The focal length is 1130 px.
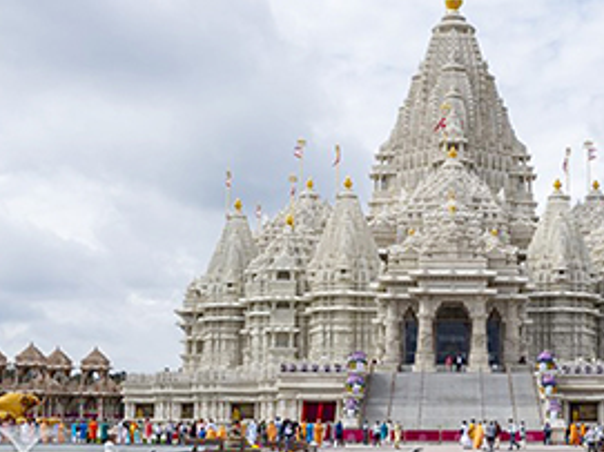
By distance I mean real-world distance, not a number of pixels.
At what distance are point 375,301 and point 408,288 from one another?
6.34 meters

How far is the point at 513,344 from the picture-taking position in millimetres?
72563

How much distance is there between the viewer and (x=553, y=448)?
5284 centimetres

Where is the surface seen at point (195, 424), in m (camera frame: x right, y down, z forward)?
(-5.77, 10.94, 62.89)

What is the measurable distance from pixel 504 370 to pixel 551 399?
11.2 meters

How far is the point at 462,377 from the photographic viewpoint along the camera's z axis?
65.5 meters

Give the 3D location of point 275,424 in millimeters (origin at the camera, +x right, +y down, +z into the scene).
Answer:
(-1252, 9759, 55675)

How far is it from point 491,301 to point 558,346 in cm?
805

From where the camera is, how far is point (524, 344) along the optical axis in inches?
2892

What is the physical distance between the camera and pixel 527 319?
75382 mm

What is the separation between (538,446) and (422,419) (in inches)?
302

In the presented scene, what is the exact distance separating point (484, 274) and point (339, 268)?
480 inches

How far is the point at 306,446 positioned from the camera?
5194cm

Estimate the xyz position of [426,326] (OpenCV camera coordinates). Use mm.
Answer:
(8073, 6461, 72288)

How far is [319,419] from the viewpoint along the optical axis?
65275 mm

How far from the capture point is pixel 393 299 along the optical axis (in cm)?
7339

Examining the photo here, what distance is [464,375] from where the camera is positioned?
2597 inches

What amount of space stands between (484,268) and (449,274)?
251cm
